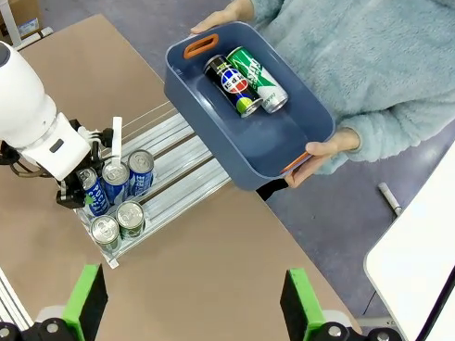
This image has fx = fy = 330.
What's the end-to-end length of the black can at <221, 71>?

5.2 inches.

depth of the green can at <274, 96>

23.5 inches.

